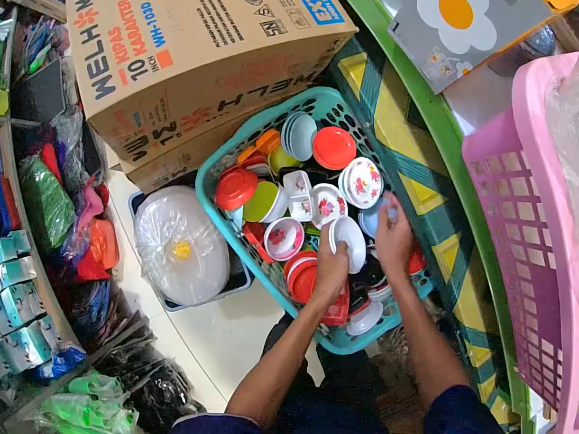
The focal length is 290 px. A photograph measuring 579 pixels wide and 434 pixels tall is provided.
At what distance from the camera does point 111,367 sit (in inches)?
37.50

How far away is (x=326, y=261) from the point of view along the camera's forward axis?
0.458 meters

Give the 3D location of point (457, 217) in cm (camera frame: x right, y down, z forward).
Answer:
(26.2, -0.1, 39.9)

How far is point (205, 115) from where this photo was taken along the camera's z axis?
0.403 m

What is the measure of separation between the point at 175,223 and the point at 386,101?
516mm

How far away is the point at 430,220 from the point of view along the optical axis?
1.323 feet

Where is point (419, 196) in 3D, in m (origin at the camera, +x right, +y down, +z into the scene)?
(0.191, -0.032, 0.397)

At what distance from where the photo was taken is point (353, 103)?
43.3cm

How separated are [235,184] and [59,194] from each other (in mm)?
1069

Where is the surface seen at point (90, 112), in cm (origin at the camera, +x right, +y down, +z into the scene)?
(-19.6, -10.4, 22.2)

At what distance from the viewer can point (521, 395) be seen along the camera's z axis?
0.281 m

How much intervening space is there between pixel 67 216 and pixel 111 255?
12.06 inches

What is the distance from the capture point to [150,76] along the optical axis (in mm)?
242

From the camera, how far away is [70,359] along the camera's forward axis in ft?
2.347

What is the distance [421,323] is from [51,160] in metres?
1.592

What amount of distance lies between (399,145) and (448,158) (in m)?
0.108

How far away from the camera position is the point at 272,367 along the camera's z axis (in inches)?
14.87

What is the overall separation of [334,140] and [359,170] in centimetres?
7.9
